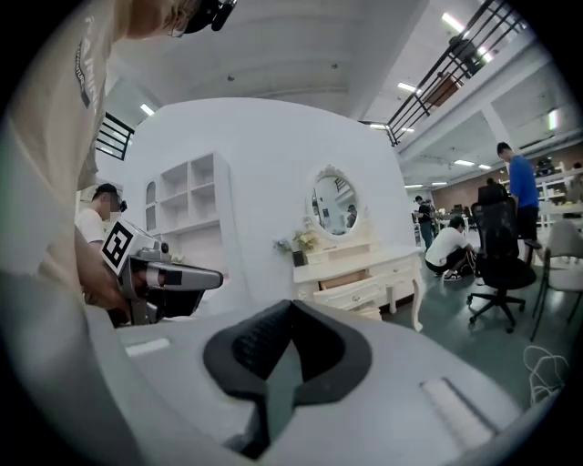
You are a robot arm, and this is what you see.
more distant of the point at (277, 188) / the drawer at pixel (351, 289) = point at (277, 188)
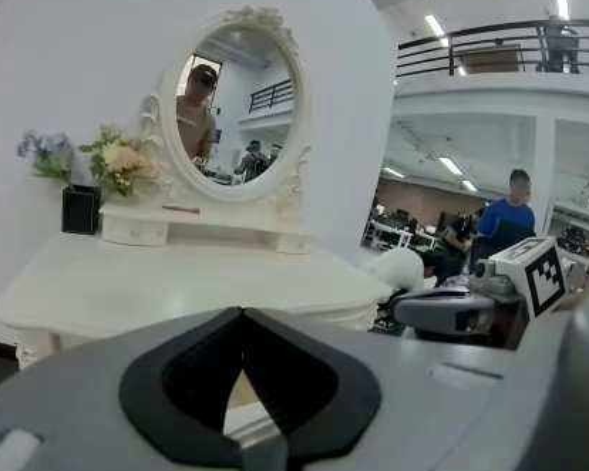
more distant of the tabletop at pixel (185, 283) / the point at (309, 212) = point at (309, 212)
